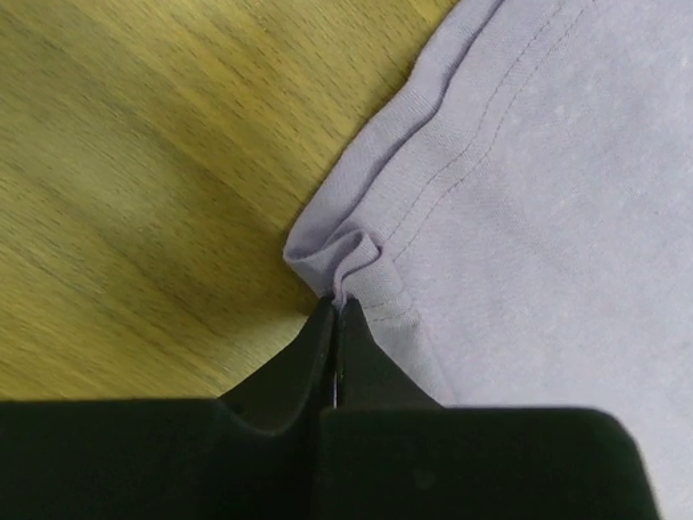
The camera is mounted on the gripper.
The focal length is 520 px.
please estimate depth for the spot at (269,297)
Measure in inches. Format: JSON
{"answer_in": 5.8}
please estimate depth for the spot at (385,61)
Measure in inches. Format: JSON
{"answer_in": 5.3}
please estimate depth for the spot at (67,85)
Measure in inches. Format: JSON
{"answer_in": 4.7}
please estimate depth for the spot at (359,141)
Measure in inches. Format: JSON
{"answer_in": 5.5}
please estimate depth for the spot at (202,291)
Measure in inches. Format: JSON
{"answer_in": 5.6}
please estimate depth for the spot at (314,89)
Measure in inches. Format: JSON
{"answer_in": 5.2}
